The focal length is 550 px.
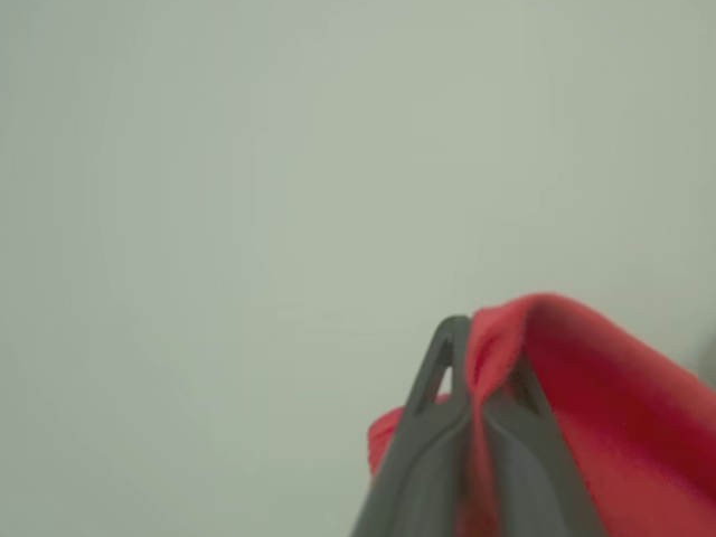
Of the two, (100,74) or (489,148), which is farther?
(489,148)

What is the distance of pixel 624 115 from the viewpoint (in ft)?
1.960

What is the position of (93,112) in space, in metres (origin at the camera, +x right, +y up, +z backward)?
(-0.178, 0.107, -0.415)

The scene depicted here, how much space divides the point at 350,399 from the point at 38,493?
0.744 ft

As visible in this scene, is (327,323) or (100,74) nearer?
(100,74)

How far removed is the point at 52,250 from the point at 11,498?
0.170m

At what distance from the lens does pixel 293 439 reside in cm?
48.4

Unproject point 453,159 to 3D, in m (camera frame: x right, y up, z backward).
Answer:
(0.092, 0.106, -0.522)

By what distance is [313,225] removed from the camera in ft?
1.571

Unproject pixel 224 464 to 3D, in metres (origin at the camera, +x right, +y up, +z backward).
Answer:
(-0.102, -0.155, -0.466)

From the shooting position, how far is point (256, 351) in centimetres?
47.1

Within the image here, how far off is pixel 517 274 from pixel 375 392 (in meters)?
0.189

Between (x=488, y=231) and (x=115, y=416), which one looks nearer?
(x=115, y=416)

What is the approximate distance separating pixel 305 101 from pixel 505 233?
232 millimetres

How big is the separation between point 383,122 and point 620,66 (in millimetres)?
319

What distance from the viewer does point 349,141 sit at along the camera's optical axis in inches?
19.02

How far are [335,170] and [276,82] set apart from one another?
3.27 inches

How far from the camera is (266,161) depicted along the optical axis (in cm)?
46.0

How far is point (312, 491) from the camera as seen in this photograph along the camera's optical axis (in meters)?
0.490

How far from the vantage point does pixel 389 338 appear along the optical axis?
1.673 ft

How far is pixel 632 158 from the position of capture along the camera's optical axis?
603 mm
